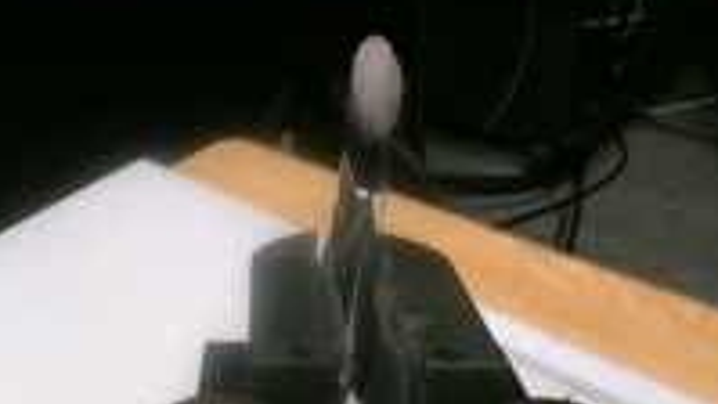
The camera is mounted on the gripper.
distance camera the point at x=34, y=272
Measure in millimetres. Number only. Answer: 544
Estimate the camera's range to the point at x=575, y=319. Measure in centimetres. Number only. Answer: 49.3
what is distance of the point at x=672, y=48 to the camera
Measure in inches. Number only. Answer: 84.6
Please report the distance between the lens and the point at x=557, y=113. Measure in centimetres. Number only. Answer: 172.2
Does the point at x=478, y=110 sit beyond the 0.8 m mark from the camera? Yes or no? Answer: yes
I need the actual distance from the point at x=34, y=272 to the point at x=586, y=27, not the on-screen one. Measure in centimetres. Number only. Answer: 147.7
